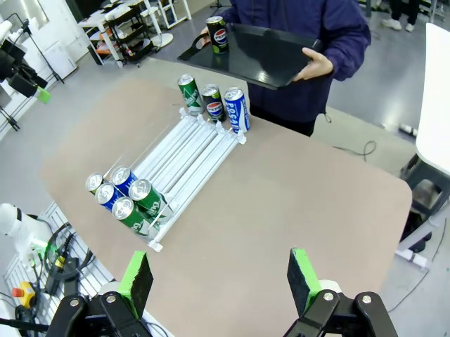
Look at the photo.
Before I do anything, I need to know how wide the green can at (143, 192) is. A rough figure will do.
48 mm.
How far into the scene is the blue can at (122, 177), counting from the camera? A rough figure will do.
535 mm.
